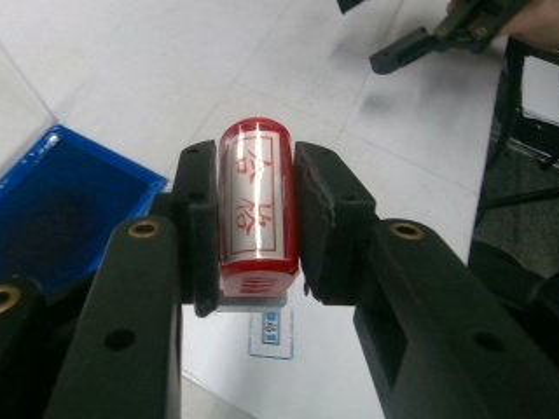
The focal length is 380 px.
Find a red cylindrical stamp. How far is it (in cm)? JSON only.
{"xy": [257, 245], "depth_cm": 9.8}
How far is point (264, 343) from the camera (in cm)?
20.5
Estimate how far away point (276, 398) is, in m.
0.193
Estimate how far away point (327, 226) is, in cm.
8.4
